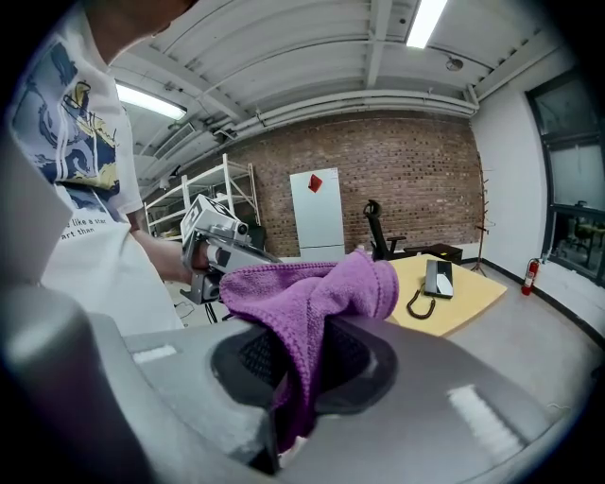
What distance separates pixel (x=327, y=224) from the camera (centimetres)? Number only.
133.2
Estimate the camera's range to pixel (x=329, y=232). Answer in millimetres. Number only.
1343
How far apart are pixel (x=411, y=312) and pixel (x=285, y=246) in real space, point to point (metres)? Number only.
1.822
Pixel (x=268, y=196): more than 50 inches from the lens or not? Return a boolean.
True
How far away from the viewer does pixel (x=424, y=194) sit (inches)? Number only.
58.8
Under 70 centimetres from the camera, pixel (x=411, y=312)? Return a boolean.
True
